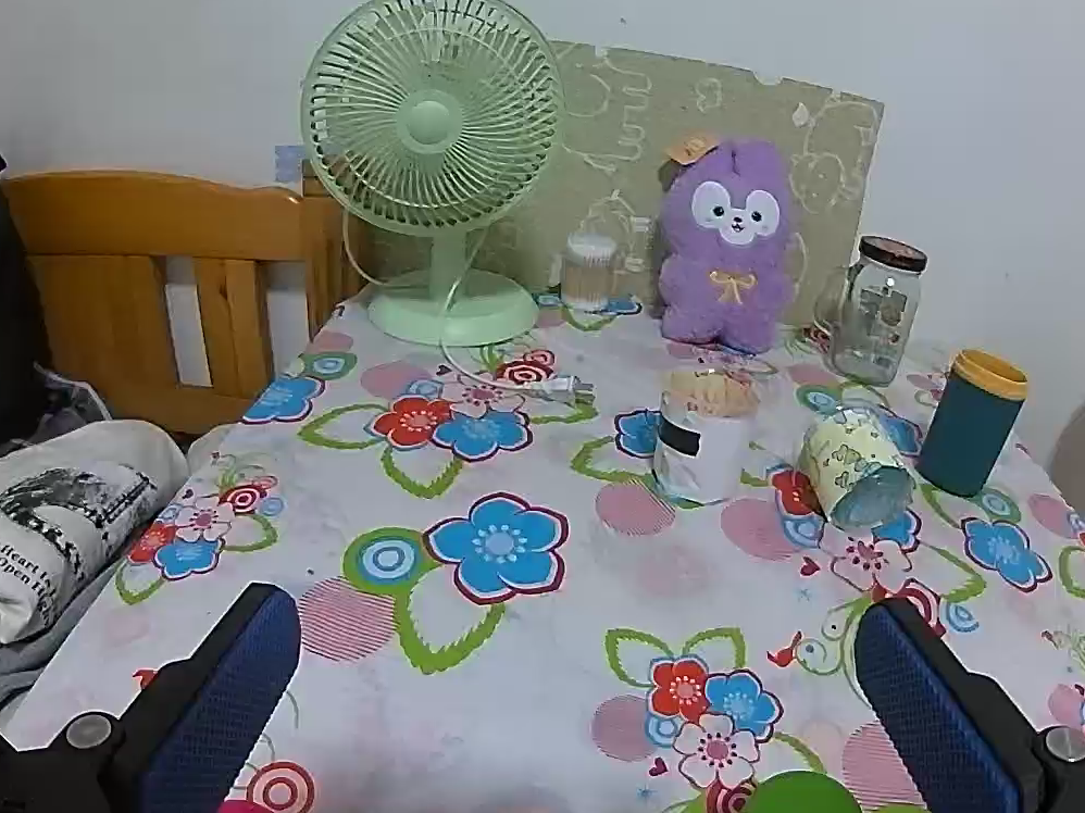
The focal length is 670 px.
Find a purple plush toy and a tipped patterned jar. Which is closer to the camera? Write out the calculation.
Purple plush toy: pixel (725, 246), depth: about 63.6 cm
Tipped patterned jar: pixel (850, 474), depth: about 40.7 cm
Comparison: 40.7 < 63.6
Closer: tipped patterned jar
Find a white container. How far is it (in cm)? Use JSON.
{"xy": [703, 436], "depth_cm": 42.3}
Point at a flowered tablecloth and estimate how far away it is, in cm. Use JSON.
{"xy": [524, 664], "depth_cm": 31.4}
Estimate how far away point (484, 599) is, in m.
0.35
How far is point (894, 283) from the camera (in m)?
0.60
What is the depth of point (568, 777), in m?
0.26
